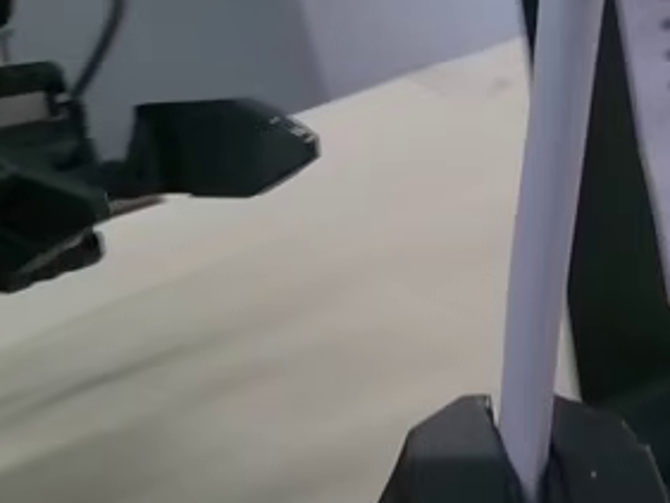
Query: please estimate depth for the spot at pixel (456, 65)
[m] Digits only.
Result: 0.739
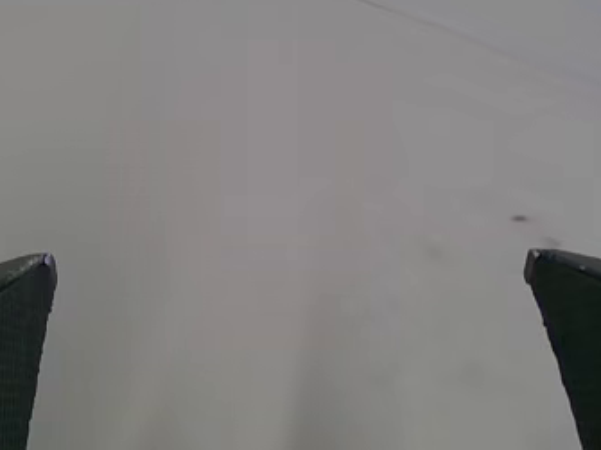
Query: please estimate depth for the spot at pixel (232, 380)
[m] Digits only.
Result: 0.156
